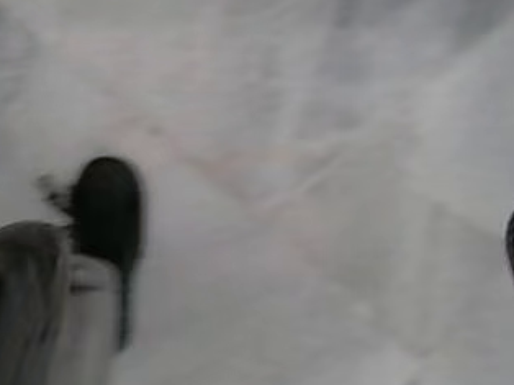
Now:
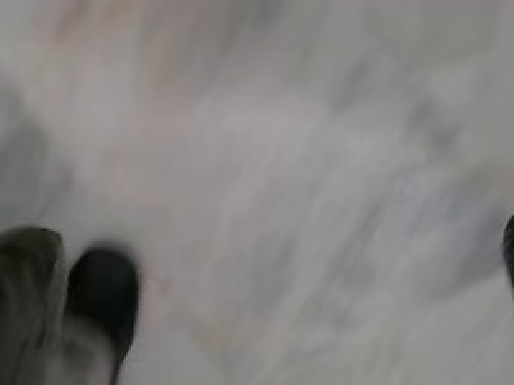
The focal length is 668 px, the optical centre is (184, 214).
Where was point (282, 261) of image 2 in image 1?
[268, 73]
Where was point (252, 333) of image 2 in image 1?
[257, 155]
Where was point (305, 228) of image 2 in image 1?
[283, 34]
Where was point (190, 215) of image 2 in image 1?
[164, 50]
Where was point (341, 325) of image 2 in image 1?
[345, 124]
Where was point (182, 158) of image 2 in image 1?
out of view
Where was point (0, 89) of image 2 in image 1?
out of view
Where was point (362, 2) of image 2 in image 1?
out of view
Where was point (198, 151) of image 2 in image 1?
out of view
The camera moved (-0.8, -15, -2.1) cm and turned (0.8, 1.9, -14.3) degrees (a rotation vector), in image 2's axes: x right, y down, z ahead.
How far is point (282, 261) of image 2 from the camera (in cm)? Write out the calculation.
Match in image 1: (268, 73)
Lens distortion: small
With the camera's turn undone = (268, 73) rotated by (-0.8, -1.9, 14.3) degrees = (276, 105)
Parallax in y = 105 - 261 = -156 px
Pixels from centre = 105 - 214 = -109 px
Depth = (focal length × move down - pixels from centre × move ahead) / parallax = (668 × (-15) - (-109) × (-2.1)) / (-156) = (-10020 - 228.9) / (-156) = -10248.9 / (-156) = 65.7 cm
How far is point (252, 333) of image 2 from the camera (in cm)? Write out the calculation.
Match in image 1: (257, 155)
Lens distortion: small
With the camera's turn undone = (257, 155) rotated by (-0.8, -1.9, 14.3) degrees = (246, 181)
Parallax in y = 181 - 333 = -152 px
Pixels from centre = 181 - 214 = -33 px
Depth = (focal length × move down - pixels from centre × move ahead) / parallax = (668 × (-15) - (-33) × (-2.1)) / (-152) = (-10020 - 69.3) / (-152) = -10089.3 / (-152) = 66.4 cm
